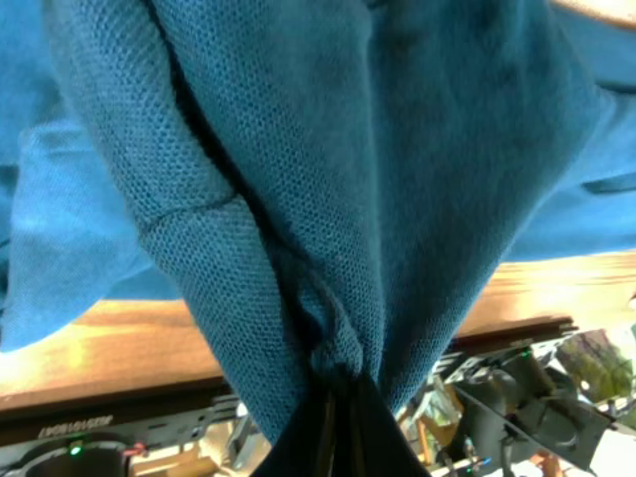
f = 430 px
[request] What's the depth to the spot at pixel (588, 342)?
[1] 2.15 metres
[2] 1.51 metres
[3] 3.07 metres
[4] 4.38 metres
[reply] 1
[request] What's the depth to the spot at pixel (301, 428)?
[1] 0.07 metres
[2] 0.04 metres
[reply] 1
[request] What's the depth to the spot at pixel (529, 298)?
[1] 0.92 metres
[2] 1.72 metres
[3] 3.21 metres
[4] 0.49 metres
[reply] 4
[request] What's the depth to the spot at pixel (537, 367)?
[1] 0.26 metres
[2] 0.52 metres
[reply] 2
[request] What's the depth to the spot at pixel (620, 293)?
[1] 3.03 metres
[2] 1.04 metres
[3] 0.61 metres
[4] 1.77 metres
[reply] 3
